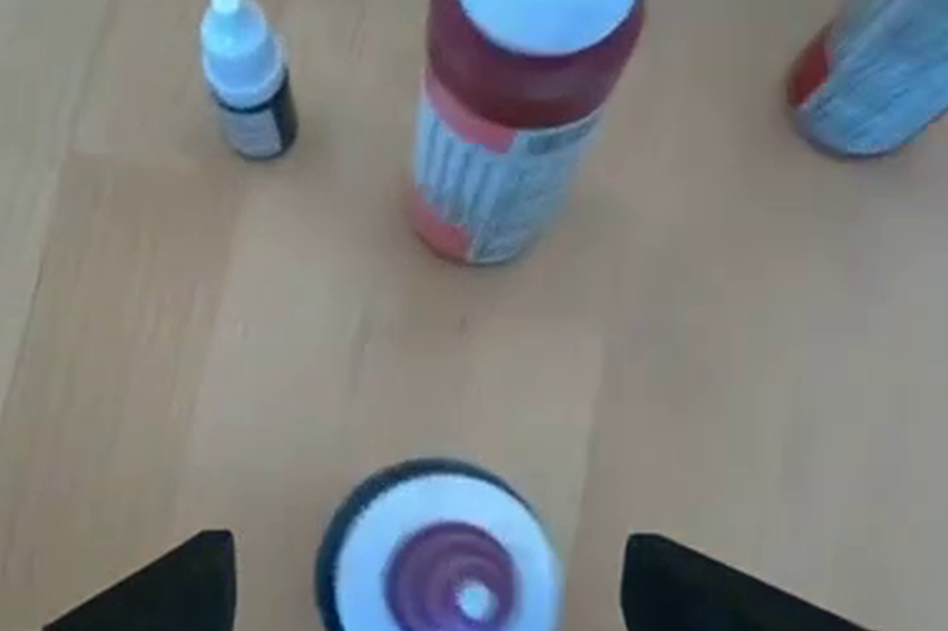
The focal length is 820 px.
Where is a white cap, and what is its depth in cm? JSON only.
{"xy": [245, 61], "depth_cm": 17.2}
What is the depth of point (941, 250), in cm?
20.0
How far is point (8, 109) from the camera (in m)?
0.211
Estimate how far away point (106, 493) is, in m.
0.196
